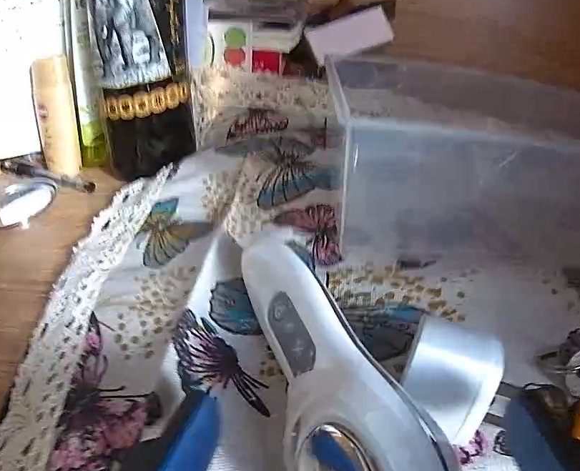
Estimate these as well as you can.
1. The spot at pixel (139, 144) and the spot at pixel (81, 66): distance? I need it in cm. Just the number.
8.7
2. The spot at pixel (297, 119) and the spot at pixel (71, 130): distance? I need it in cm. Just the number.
18.3
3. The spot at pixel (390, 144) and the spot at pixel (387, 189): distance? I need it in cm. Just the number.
2.3
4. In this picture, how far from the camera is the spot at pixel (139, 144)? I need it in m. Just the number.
0.294
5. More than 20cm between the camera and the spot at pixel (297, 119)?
yes
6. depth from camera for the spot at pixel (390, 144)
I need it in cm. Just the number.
17.8
